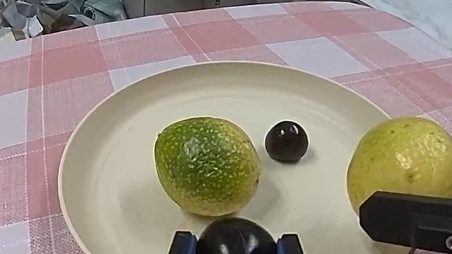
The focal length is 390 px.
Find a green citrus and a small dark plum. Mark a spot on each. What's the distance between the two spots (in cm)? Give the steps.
Green citrus: at (207, 166), depth ≈ 17.5 cm
Small dark plum: at (286, 141), depth ≈ 23.0 cm
Difference across the image ≈ 4.4 cm
Depth difference = 23.0 − 17.5 = 5.5 cm
Total distance = √(difference across the image² + depth difference²) = √(4.4² + 5.5²) = 7.0 cm
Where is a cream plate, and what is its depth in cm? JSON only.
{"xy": [120, 152], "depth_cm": 23.2}
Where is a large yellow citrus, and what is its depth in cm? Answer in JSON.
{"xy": [408, 165], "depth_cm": 14.0}
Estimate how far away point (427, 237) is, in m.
0.117
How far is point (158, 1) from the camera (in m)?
1.092
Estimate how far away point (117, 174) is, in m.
0.219
